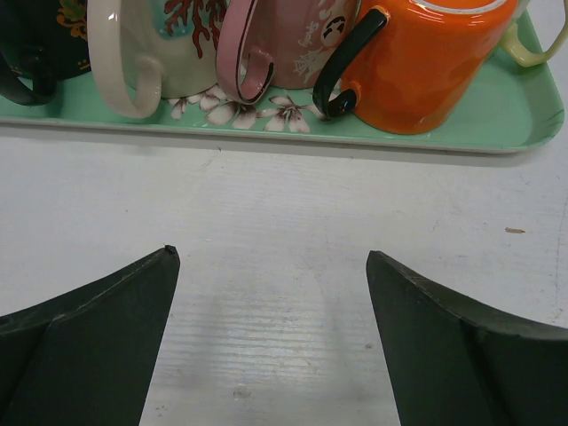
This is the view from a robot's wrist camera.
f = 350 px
In a horizontally flipped copy of this photo, which side of the pink patterned mug at column 287, row 39 would the cream mug at column 509, row 43 be on: left or right?
A) right
B) left
B)

Placing a thin print of this photo face down on a lightbox and looking down through the paper, which side would the orange mug at column 405, row 75 appear on: left or right?
A) left
B) right
A)

Of the pink patterned mug at column 287, row 39 and the cream mug at column 509, row 43, how many sit further left in the photo than the cream mug at column 509, row 43: one or none?
A) none
B) one
B)

